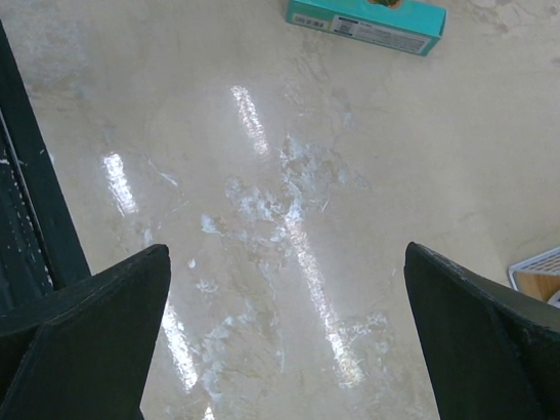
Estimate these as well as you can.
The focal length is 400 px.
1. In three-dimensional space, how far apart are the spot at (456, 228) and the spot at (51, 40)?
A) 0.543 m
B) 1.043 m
A)
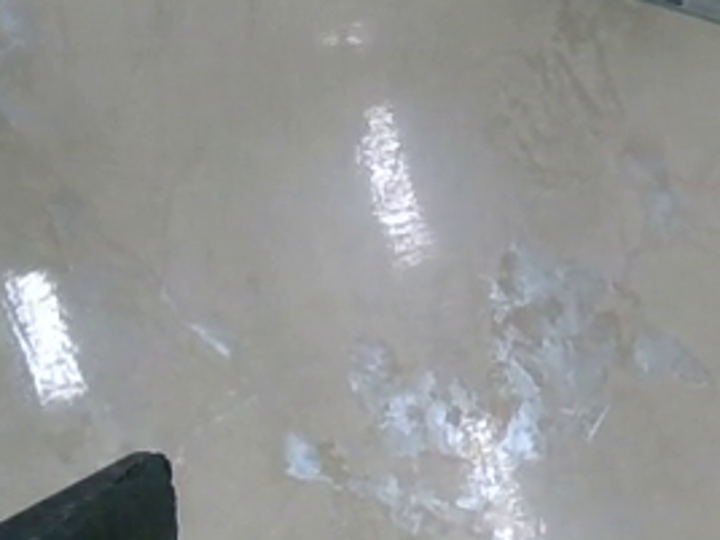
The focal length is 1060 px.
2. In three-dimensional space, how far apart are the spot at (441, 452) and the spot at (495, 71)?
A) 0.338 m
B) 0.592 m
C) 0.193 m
C)
